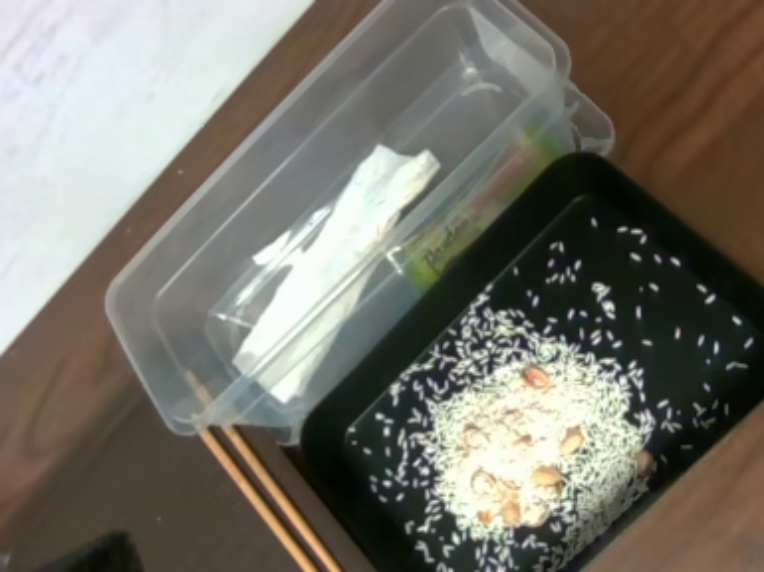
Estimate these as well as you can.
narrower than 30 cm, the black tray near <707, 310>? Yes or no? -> Yes
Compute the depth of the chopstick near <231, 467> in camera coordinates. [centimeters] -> I'd say 48.3 cm.
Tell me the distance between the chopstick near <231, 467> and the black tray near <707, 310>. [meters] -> The distance is about 0.352 m.
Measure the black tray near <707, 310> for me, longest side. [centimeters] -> Maybe 28.7 cm.
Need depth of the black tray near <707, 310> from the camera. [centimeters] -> That's 38.7 cm.
